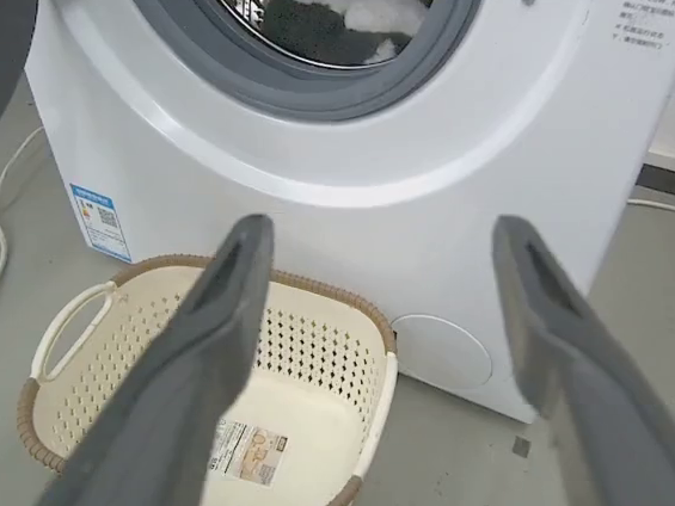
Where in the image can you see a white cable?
[5, 251]

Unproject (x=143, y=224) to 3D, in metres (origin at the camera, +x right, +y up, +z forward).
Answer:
(-0.230, 0.035, 0.707)

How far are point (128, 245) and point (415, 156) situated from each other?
1.412 ft

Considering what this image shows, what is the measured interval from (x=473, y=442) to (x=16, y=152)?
0.888 m

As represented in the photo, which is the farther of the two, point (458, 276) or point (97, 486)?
point (458, 276)

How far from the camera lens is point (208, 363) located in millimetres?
84

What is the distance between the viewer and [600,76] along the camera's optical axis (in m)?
0.356

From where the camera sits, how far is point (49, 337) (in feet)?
1.735

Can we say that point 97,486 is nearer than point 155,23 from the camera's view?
Yes

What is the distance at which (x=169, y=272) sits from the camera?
0.621 meters

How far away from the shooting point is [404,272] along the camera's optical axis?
21.84 inches

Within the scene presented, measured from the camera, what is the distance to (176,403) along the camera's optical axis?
76mm

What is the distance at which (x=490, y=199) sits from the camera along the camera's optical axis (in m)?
0.456

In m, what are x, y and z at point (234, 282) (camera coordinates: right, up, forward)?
(-0.016, -0.004, 0.096)

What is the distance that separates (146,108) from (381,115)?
256mm

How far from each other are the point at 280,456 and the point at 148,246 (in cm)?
29.8

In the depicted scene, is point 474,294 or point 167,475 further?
point 474,294

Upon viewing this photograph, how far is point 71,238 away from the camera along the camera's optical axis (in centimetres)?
87.0
